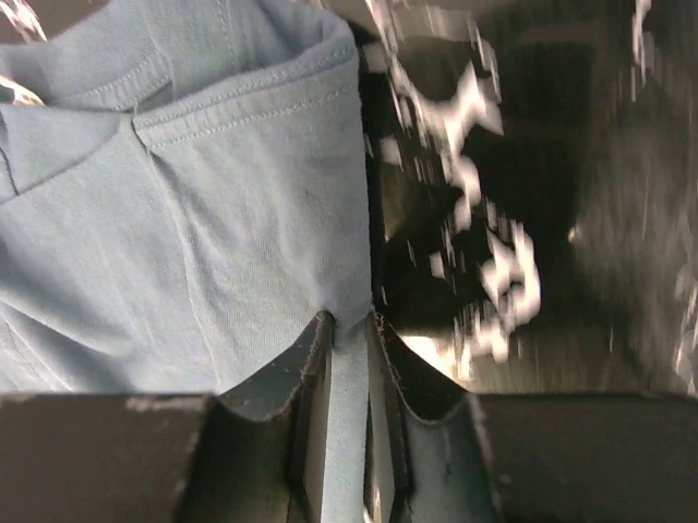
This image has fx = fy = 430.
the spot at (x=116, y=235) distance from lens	177 mm
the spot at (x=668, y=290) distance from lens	115 mm
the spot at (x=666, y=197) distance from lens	108 mm
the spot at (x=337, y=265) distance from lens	147 mm
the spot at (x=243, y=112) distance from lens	136 mm
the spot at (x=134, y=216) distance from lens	170 mm
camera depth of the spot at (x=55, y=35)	157 mm
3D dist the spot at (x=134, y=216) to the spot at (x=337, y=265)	88 mm
